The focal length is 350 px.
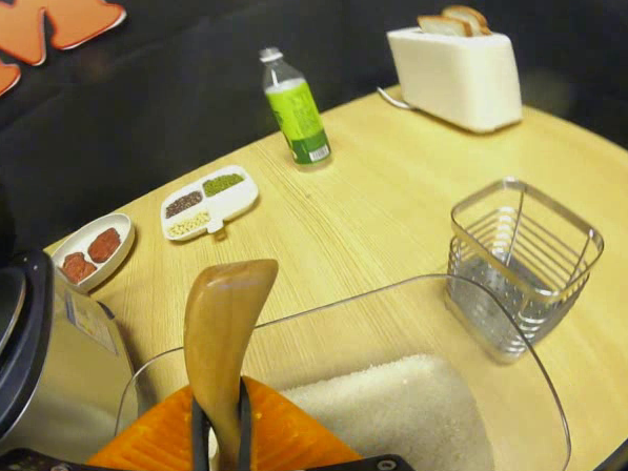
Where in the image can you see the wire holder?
(522, 264)

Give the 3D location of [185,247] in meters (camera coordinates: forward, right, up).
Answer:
(0.438, -0.175, -0.019)

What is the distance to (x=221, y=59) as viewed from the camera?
1.806 feet

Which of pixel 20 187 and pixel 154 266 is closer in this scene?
pixel 154 266

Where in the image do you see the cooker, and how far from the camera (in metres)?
(17, 369), 0.108 metres

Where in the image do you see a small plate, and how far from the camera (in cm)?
(90, 250), 49.0 cm

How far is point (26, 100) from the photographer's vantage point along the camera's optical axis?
42.4 cm

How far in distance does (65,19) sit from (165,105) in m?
0.297

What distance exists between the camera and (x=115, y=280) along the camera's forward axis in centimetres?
42.1

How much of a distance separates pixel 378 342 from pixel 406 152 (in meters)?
0.325

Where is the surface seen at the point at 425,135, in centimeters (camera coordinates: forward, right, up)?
(49.8, 18.7, 17.5)

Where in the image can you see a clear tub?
(530, 372)

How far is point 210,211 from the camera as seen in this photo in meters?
0.471

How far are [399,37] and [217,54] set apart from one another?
1.118ft

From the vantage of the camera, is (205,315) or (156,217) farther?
(156,217)

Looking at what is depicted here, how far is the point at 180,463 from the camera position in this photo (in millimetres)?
70

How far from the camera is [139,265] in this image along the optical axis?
43.3 cm

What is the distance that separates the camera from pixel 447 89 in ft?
1.407

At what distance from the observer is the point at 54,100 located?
0.455m

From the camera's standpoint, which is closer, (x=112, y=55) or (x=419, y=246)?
(x=419, y=246)

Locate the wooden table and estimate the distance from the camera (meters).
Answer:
(383, 204), 0.395 meters

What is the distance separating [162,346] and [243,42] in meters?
0.608

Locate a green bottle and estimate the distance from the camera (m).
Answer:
(297,111), 0.427 m
